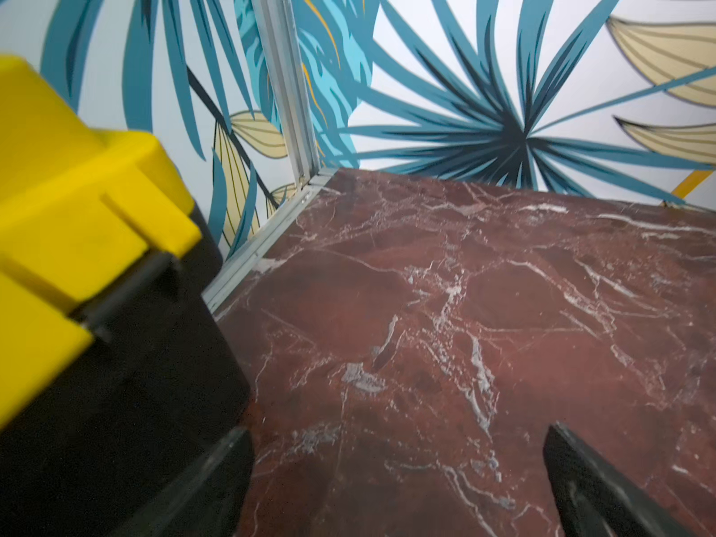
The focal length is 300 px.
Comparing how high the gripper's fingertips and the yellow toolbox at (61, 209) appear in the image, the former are lower.
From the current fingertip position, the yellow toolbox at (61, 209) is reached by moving 3.4 inches left, 2.6 inches up and 0.5 inches forward.
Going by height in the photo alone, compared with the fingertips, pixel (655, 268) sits higher.
